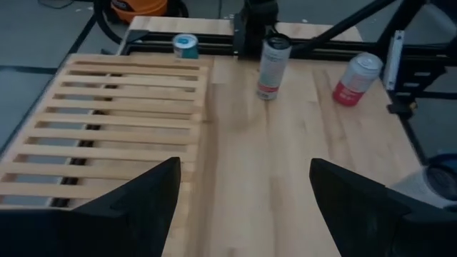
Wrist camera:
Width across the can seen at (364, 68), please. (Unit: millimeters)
61 millimeters
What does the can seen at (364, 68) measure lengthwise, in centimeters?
12.6 centimeters
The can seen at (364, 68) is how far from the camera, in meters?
0.492 meters
